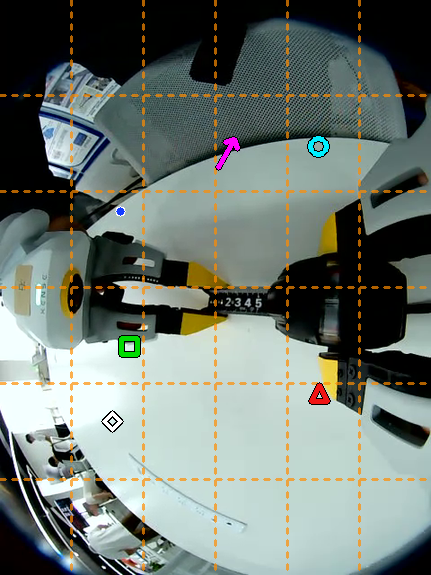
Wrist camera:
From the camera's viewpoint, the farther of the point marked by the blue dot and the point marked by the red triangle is the point marked by the blue dot.
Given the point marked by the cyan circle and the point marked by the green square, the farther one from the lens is the point marked by the green square.
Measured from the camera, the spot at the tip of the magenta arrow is 21.2 centimetres away.
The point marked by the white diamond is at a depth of 31.8 centimetres.
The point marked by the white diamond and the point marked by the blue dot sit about 48.6 centimetres from each other.
